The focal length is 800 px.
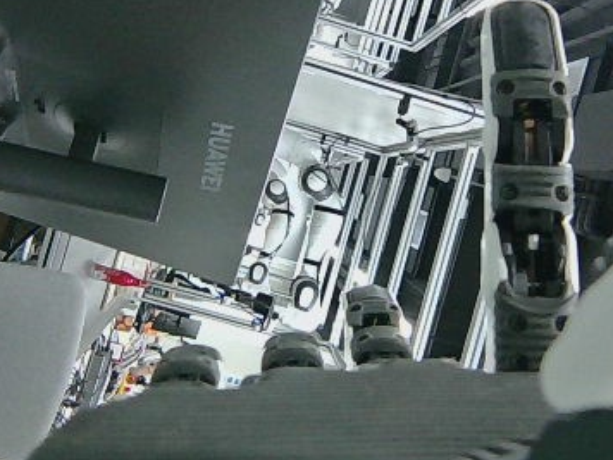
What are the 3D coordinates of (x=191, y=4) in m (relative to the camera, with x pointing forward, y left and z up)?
(0.558, 0.081, 0.160)

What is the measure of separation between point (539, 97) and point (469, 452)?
11.4 centimetres

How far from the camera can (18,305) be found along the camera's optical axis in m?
2.157

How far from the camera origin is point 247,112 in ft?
2.105

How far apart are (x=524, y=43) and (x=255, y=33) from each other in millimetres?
403

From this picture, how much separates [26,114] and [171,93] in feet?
0.502

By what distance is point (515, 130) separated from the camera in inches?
7.34

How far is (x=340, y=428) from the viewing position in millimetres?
97

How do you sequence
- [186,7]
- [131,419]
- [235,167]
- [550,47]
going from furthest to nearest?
[235,167] > [186,7] > [550,47] > [131,419]

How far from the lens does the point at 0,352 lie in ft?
7.036

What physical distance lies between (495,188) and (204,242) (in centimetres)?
65.7

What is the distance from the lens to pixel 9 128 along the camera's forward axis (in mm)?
722

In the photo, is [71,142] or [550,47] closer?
[550,47]

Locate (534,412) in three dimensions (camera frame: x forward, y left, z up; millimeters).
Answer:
(100, -28, -22)

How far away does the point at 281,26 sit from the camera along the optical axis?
22.01 inches

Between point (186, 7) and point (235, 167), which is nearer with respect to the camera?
point (186, 7)

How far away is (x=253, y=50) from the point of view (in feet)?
1.903

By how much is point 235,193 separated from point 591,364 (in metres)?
0.663

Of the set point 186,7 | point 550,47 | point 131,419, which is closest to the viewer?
point 131,419

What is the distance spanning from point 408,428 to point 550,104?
114mm

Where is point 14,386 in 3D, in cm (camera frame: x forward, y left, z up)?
(214.7, 76.3, -40.7)

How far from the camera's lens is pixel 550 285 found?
0.180m
